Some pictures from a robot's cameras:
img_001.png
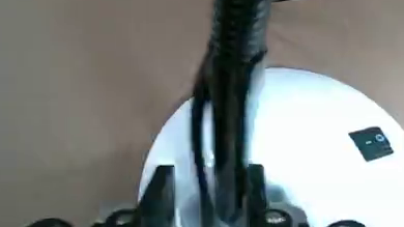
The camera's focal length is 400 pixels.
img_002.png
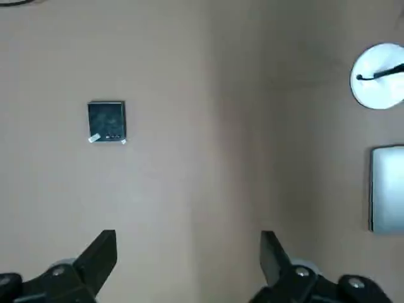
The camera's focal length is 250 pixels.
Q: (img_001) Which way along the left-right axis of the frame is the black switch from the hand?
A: right
